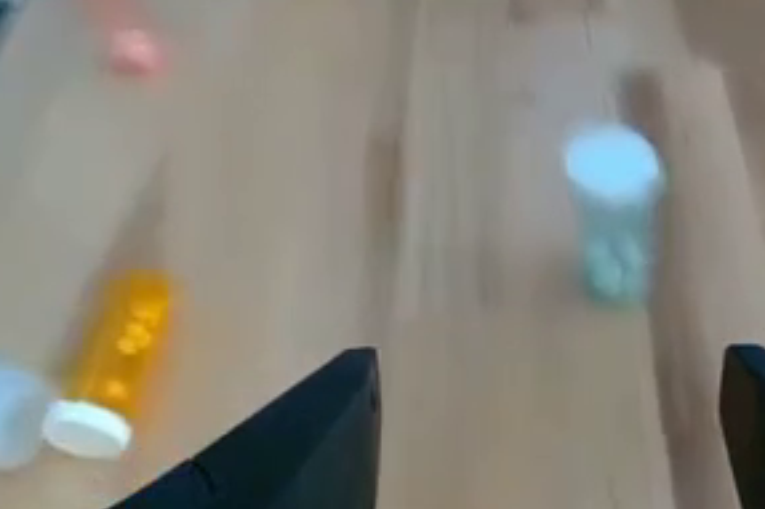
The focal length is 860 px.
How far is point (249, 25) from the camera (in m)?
0.43
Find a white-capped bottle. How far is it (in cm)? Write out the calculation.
Pixel: (609, 211)
Opposite edges: (582, 220), (656, 207)
Apparent span = sqrt((656 - 582)^2 + (220 - 207)^2) = 75 px
True span: about 2.2 cm
Distance = focal length * true span / apparent span = 860 * 2.2 / 75 = 25.2 cm
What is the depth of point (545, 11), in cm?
40.2
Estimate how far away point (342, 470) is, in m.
0.08
